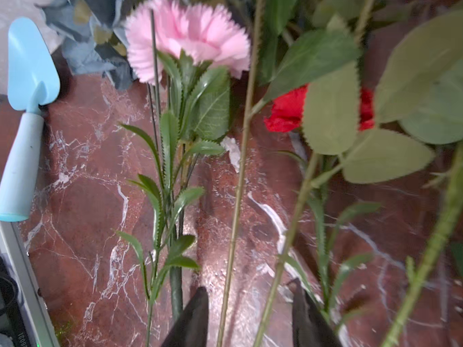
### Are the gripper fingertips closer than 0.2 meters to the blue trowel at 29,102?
no

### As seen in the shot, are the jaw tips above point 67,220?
no

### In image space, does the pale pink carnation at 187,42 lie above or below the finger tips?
above

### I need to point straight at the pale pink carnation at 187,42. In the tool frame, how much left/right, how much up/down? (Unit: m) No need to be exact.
left by 0.03 / up by 0.09

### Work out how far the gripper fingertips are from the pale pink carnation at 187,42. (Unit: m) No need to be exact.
0.12

